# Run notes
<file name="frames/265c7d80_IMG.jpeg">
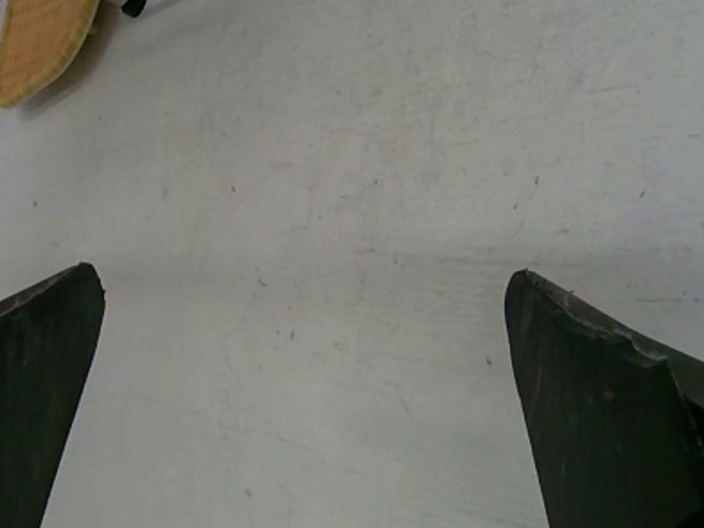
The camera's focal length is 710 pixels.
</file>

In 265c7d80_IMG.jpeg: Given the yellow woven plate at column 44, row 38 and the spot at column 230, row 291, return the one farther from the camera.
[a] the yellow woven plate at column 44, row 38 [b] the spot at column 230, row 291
a
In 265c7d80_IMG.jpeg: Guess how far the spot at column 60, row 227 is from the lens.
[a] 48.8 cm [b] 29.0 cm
a
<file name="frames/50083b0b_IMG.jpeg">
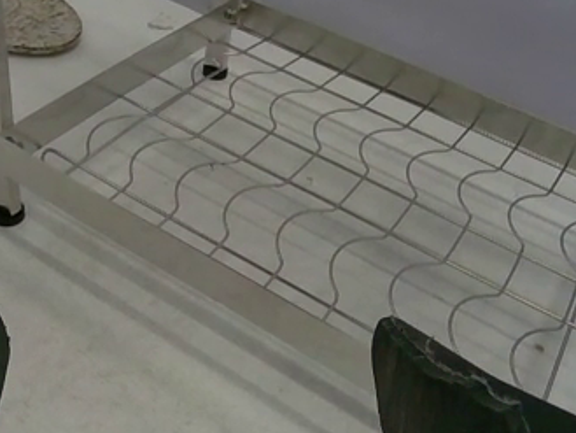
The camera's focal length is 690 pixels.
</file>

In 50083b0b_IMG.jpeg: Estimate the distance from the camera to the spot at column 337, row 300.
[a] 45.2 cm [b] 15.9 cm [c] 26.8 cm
a
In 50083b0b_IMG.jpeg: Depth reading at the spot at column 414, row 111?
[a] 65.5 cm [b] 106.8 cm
a
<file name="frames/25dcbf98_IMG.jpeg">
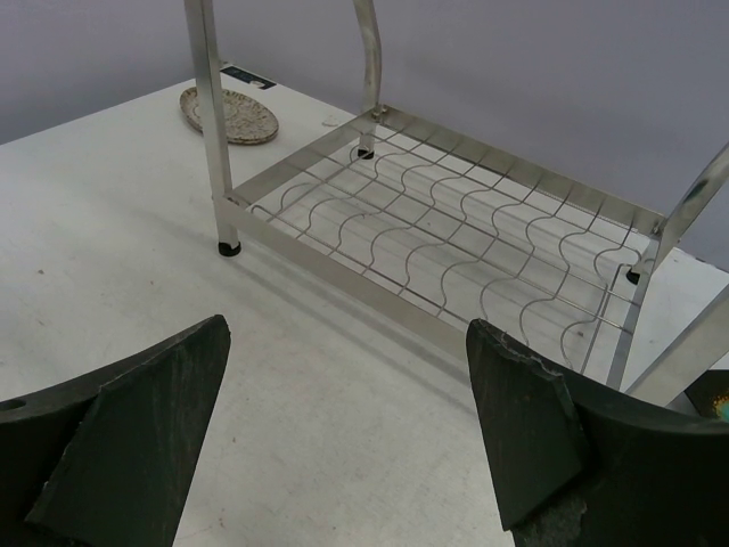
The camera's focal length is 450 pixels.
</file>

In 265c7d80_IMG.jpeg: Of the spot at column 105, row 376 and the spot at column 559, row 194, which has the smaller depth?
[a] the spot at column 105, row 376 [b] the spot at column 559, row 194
b
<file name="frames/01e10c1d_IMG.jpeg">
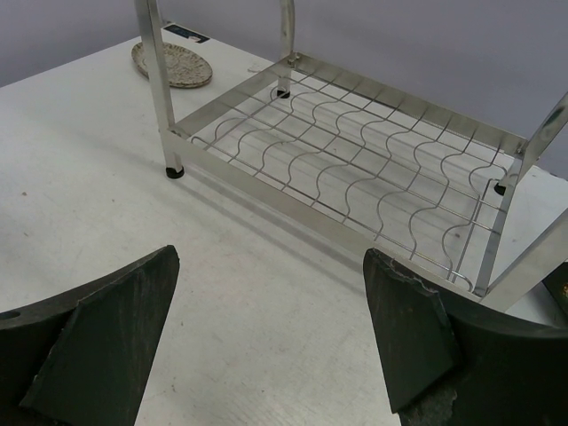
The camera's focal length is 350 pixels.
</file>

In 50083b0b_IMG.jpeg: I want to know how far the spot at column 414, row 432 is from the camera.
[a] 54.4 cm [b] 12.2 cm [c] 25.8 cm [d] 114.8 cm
b
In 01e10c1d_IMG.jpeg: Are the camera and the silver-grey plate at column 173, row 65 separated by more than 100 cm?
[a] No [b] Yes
a
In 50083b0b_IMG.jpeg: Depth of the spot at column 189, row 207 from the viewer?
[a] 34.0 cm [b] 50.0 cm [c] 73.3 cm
b
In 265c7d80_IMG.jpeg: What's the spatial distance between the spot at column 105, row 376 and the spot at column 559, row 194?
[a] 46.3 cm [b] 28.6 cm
b
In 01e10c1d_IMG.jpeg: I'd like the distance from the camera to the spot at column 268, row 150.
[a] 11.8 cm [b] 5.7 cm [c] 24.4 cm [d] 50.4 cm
d
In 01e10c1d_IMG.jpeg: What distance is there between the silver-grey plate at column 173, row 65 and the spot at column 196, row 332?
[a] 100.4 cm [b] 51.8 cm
b
